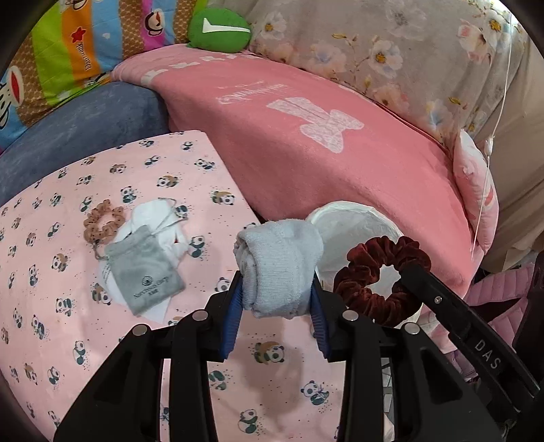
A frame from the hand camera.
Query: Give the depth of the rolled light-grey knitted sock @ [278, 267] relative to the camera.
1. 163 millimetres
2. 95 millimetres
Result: 2.
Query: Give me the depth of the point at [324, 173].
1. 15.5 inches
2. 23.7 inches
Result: 1.
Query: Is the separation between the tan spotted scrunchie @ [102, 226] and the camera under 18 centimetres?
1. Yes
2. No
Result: 2.
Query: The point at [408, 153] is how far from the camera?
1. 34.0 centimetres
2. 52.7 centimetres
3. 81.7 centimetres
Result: 2.
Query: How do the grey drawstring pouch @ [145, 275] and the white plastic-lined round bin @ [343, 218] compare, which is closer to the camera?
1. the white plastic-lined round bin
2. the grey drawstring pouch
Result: 2.
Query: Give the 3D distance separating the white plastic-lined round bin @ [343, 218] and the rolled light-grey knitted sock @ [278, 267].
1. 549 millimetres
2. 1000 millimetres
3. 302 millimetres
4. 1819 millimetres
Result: 3.
